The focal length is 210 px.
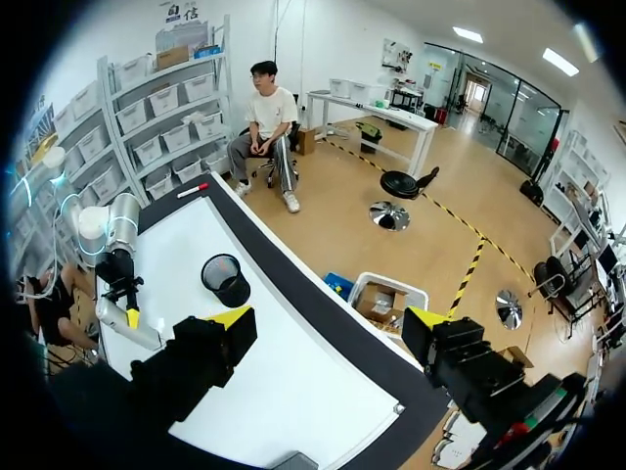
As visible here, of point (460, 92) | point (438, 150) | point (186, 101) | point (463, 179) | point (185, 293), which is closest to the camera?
point (185, 293)

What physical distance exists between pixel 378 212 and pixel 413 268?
0.612 meters

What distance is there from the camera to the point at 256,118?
5.323 feet

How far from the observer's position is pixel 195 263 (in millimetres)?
482

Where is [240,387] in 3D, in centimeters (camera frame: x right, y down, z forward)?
(-16.7, 29.9, 29.9)

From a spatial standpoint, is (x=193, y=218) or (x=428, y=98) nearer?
(x=193, y=218)

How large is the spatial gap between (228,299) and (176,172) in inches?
75.42

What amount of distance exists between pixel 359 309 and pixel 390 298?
178 mm

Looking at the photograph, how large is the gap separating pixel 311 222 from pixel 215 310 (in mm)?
1356

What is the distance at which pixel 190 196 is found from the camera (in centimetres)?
67.6

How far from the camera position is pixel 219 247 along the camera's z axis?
52.7 cm

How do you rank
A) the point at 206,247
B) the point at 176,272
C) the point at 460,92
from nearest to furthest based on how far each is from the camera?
the point at 176,272 < the point at 206,247 < the point at 460,92

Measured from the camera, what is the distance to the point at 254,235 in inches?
22.41

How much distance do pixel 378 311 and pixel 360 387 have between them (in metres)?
0.633

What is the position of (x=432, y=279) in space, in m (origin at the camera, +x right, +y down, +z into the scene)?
(0.804, 0.329, 1.363)

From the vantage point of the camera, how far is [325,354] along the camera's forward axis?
0.362 m

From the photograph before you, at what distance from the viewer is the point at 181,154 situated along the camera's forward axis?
154.5 cm

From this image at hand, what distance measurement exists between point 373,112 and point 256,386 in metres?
2.182

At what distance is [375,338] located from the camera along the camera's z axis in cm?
39.5

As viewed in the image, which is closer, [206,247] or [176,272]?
[176,272]

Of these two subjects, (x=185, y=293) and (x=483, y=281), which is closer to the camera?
(x=185, y=293)

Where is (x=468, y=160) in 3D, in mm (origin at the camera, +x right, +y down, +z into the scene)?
(2662, -1398, 2972)

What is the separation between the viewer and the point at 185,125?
4.642 feet
